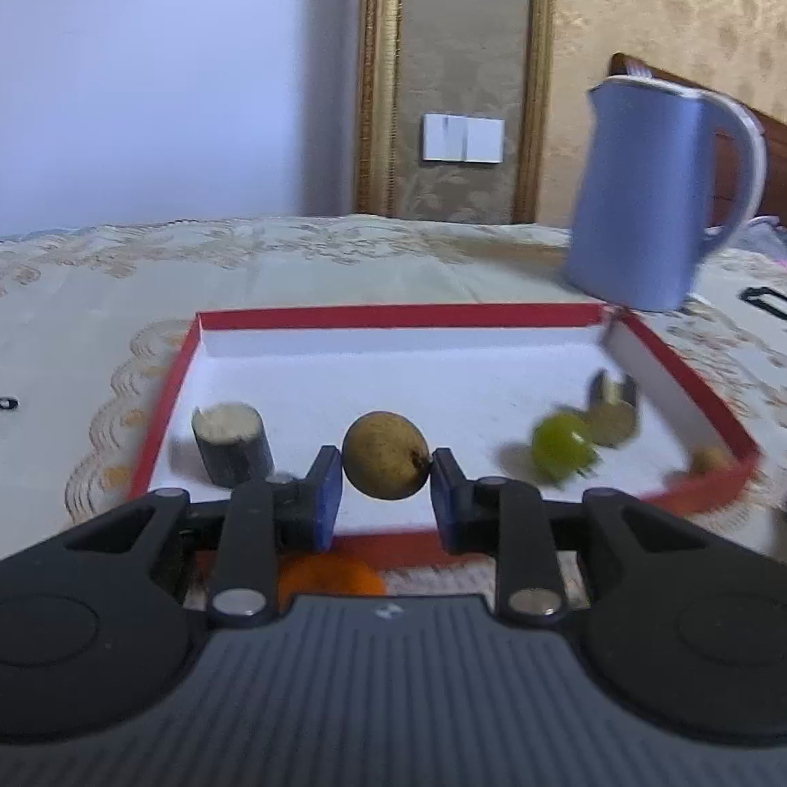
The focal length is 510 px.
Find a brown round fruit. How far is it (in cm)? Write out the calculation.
Position in the image: (385, 454)
Edge pixels: (386, 411), (386, 500)
Span in the image = 500 - 411 = 89 px
Physical span ≈ 2.6 cm
Distance = focal length * physical span / span in the image = 510 * 2.6 / 89 = 14.9 cm
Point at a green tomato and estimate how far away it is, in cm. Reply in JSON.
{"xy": [561, 447], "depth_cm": 23.3}
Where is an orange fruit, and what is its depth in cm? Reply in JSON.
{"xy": [332, 576], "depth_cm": 15.7}
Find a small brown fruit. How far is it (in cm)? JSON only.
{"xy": [708, 459], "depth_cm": 22.7}
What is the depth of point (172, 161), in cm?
82.5
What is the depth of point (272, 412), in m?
0.282
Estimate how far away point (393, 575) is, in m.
0.193
